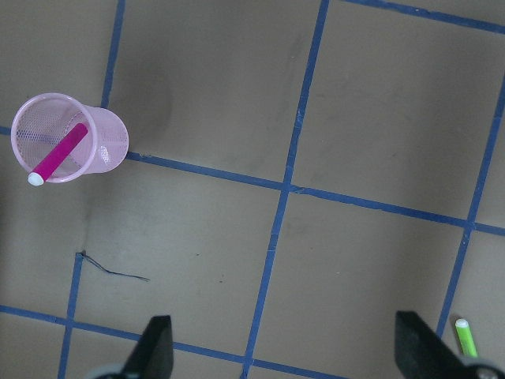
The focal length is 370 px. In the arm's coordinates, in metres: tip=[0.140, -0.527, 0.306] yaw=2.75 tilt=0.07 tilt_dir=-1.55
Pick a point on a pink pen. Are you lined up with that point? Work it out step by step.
Pink pen: at (55, 158)
Where the gripper would land: (271, 223)
Offset right in the picture ≈ -0.214 m
Offset up in the picture ≈ 0.085 m
Picture right, in the arm's axes = (cos(yaw), sin(yaw)) = (cos(2.75), sin(2.75)) = (-0.924, 0.382)
Picture up, in the arm's axes = (-sin(yaw), cos(yaw)) = (-0.382, -0.924)
Move = offset right * picture right + offset up * picture up = -0.214 * (-0.924, 0.382) + 0.085 * (-0.382, -0.924) = (0.165, -0.160) m
Target = tip + move = (0.140, -0.527) + (0.165, -0.160) = (0.305, -0.687) m
Distance to move = sqrt(0.165^2 + (-0.160)^2) = 0.230 m
Lined up (within 0.02 m)? 0.230 >= 0.02, so no
